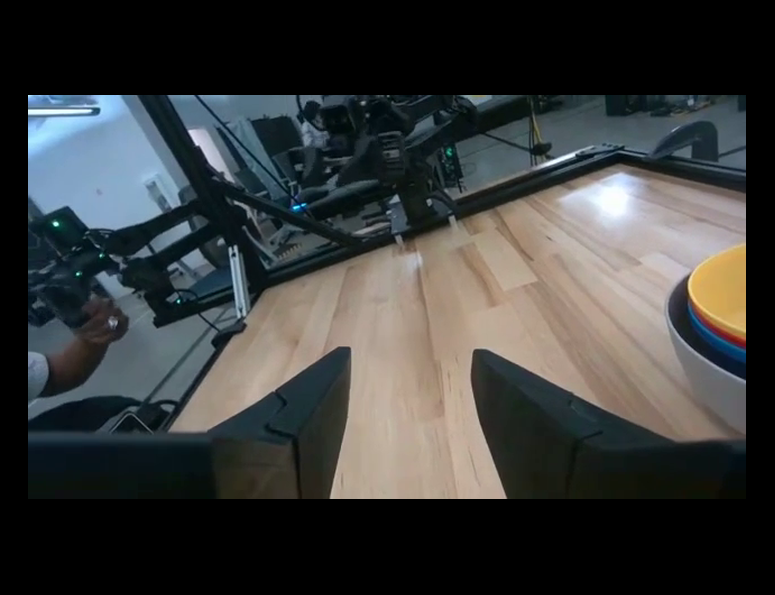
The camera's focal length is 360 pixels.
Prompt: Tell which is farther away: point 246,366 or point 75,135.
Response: Point 75,135.

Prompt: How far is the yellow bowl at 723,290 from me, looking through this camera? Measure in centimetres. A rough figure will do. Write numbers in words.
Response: Twenty-three centimetres.

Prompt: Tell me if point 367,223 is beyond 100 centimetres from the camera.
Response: No.

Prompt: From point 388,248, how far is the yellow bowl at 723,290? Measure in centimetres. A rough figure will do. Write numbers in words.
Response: Fifty-one centimetres.

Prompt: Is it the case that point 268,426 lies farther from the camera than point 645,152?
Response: No.

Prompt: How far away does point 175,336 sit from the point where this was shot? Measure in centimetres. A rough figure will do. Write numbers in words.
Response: Sixty-nine centimetres.

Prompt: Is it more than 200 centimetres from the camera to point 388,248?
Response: No.

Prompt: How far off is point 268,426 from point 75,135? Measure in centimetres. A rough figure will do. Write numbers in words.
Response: Four hundred forty-three centimetres.

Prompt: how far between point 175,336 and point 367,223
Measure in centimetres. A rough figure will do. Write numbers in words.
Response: Forty-five centimetres.

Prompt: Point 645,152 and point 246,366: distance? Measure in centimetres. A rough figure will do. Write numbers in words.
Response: Sixty-nine centimetres.

